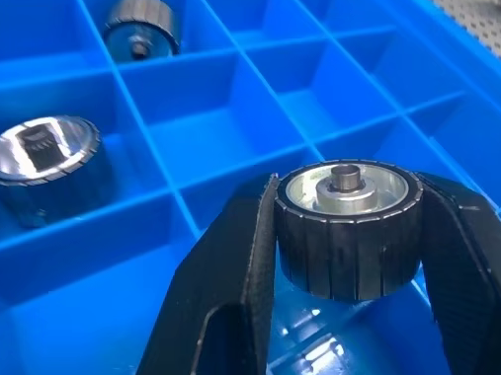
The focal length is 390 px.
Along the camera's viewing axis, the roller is 7.5 centimeters out.
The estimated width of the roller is 3.1 centimeters.
